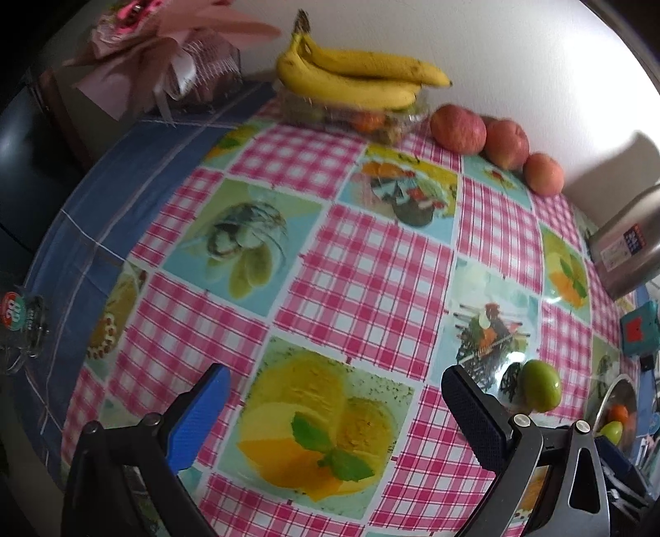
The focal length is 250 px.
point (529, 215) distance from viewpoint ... 25.5 cm.
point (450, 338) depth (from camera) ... 19.1 cm.
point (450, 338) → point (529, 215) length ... 22.8 cm.
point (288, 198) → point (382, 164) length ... 11.4 cm.
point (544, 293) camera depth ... 21.4 cm.
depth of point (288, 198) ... 22.8 cm.
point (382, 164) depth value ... 25.5 cm.
